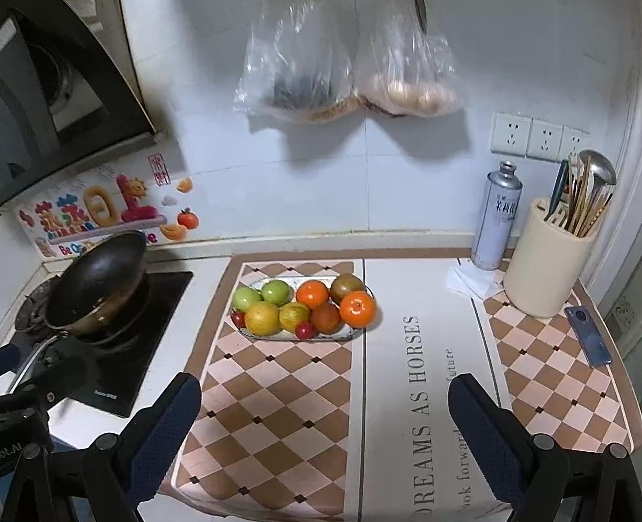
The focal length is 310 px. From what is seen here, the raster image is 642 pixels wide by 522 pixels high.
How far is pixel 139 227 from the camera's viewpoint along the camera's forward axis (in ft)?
2.442

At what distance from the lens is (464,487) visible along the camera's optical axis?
11.98 inches

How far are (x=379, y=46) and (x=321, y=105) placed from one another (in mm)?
139

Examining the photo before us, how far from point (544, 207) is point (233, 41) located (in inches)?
25.88

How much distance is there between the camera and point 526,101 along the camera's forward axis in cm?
45.4

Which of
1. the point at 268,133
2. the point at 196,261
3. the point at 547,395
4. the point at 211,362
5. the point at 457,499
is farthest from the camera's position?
the point at 196,261

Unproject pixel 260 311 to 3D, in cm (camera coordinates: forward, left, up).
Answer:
(51.6, 10.4, -8.5)

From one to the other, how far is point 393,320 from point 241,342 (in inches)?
11.45

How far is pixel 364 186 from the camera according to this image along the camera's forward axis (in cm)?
63.8

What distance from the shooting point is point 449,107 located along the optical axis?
0.423 m

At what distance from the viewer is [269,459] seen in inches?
14.79

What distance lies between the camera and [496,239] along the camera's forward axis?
57.8cm

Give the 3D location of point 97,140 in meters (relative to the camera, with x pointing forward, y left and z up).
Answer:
(0.488, 0.471, 0.268)

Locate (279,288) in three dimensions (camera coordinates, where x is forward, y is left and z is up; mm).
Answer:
(583, 78, -52)

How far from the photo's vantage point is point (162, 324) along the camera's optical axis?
1.982 feet

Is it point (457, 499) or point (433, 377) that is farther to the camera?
point (433, 377)

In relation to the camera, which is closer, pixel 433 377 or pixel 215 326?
pixel 433 377

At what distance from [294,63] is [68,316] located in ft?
2.333

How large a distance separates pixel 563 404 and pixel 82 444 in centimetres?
89.0

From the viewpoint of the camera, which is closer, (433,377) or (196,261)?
(433,377)

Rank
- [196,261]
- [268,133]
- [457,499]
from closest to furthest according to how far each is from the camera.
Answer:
1. [457,499]
2. [268,133]
3. [196,261]

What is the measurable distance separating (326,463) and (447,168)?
1.933 ft

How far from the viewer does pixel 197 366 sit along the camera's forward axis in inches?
20.39
